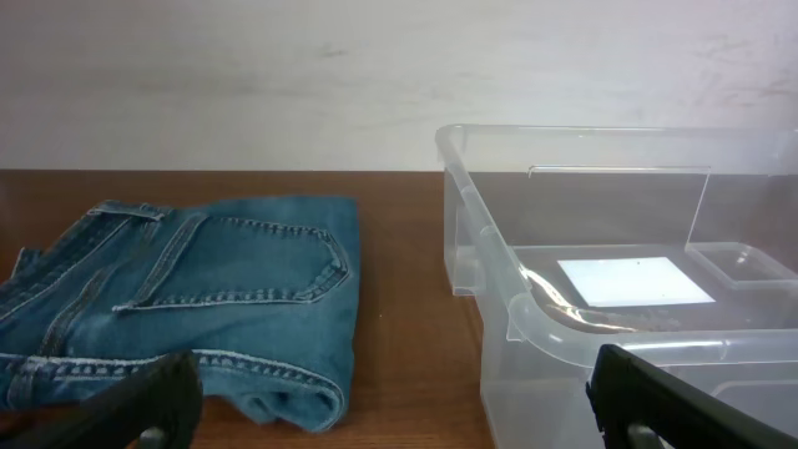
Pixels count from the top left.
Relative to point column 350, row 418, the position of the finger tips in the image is higher.
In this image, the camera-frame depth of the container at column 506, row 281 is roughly 18 cm.
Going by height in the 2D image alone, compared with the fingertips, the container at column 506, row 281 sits higher.
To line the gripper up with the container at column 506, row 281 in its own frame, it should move 5 cm right and 3 cm down.
